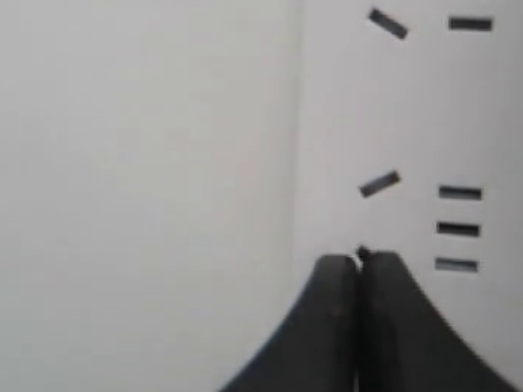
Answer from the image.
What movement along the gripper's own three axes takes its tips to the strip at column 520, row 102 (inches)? The fingertips need to go 1.1 in right, 1.3 in up and 0.9 in forward.
